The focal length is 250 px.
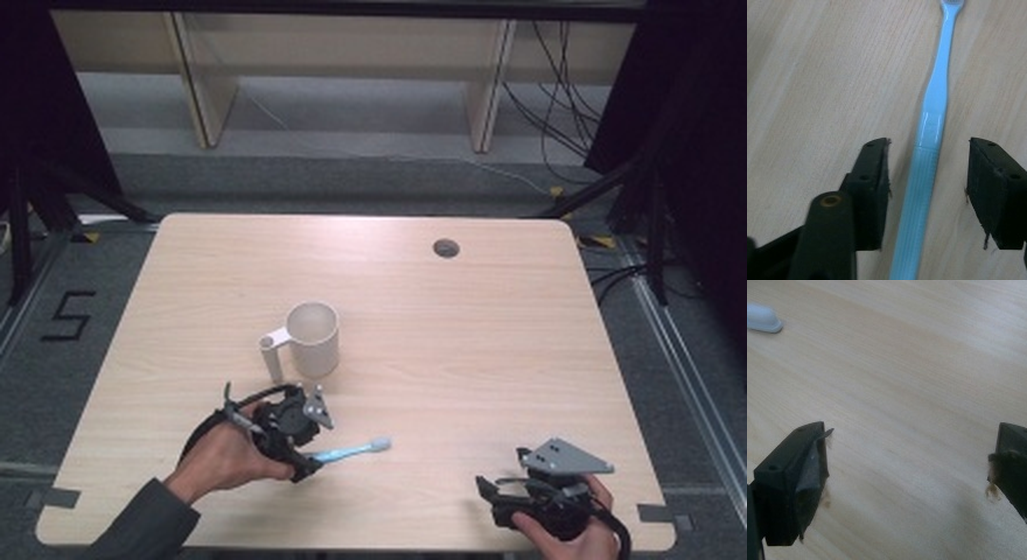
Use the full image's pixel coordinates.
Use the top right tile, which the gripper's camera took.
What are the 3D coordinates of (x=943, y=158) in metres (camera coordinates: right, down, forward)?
(0.029, 0.009, 0.128)

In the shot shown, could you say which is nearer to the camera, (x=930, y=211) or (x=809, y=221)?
(x=809, y=221)

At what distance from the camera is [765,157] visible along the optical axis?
0.137 metres

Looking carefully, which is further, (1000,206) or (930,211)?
(930,211)

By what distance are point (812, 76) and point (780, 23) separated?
0.034 m

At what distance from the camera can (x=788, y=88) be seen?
137mm

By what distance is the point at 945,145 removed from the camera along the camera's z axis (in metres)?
0.128

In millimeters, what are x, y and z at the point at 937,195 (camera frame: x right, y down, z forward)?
(26, 28, 127)

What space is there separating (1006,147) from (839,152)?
86mm

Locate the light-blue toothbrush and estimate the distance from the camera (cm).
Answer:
[929,145], 12.4 cm

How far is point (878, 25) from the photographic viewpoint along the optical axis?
0.134m

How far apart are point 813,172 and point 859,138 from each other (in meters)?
0.029

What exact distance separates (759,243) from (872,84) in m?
0.100

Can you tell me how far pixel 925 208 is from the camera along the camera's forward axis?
125 millimetres

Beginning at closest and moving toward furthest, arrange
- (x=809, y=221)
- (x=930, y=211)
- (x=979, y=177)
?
(x=809, y=221)
(x=979, y=177)
(x=930, y=211)

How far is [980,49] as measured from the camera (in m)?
0.128

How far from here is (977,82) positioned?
12.8cm

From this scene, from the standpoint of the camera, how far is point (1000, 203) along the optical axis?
0.227 ft
